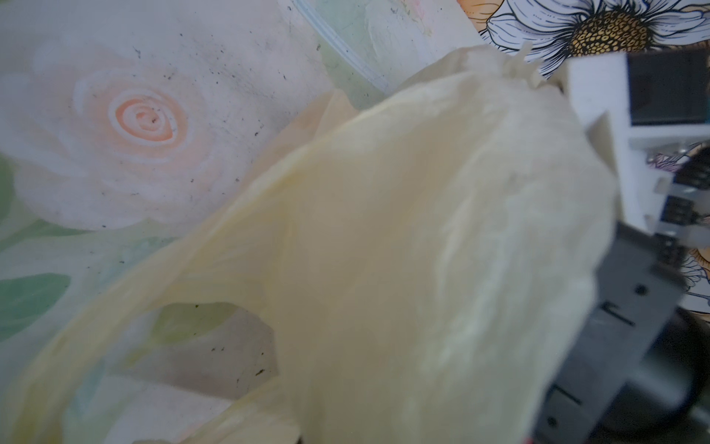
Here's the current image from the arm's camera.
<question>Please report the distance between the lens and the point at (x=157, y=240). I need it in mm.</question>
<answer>133</answer>
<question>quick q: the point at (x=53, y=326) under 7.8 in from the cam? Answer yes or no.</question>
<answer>yes</answer>
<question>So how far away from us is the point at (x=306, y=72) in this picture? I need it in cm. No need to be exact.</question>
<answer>21</answer>
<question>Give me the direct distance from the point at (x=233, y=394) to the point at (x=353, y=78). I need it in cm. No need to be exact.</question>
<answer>25</answer>
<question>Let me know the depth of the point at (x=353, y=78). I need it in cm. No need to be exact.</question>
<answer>24</answer>
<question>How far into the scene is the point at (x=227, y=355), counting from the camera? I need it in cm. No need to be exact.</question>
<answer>14</answer>
